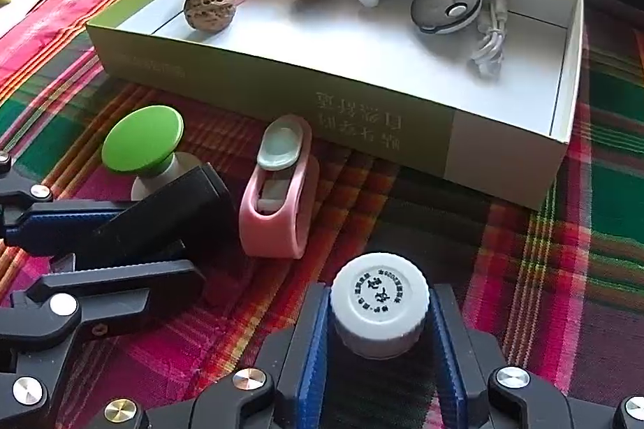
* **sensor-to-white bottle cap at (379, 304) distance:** 11 centimeters
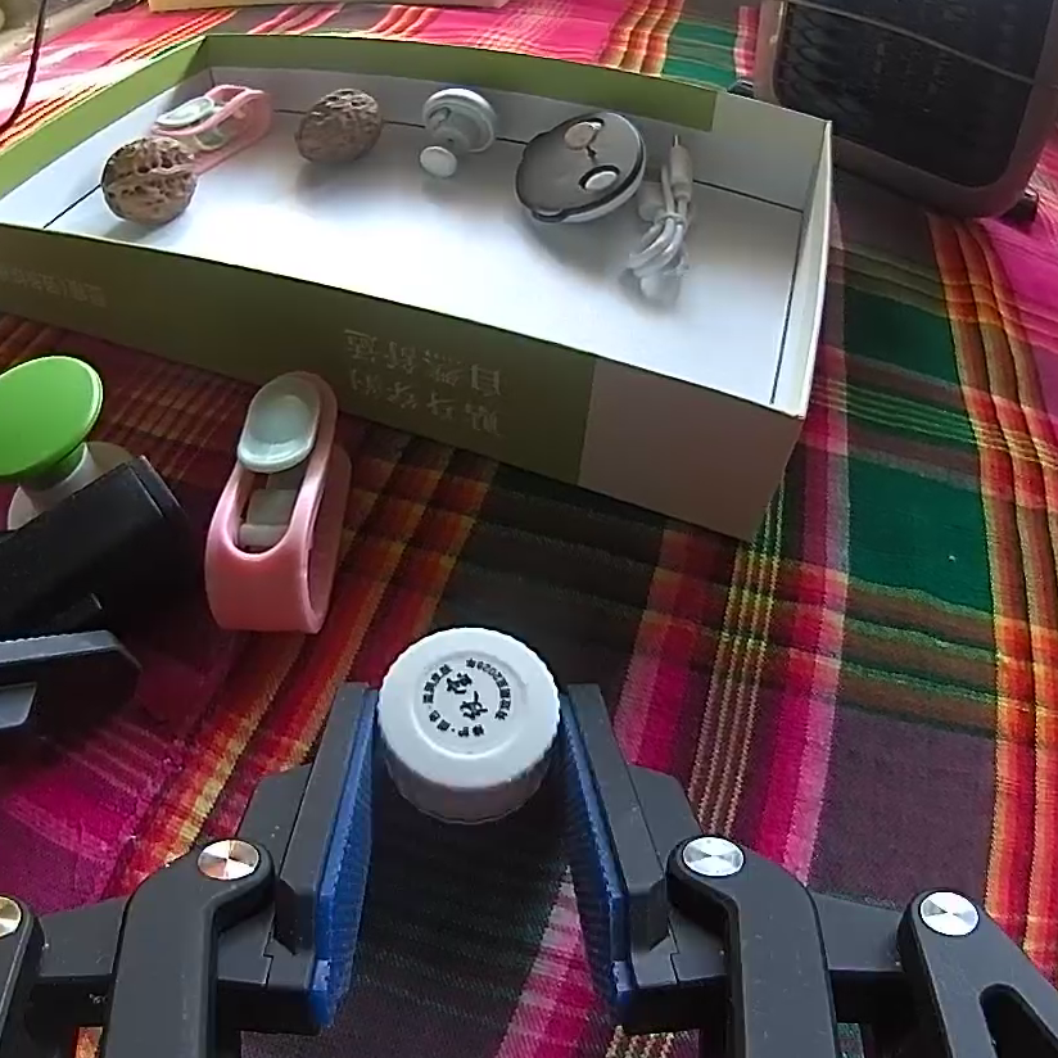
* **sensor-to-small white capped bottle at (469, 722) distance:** 11 centimeters
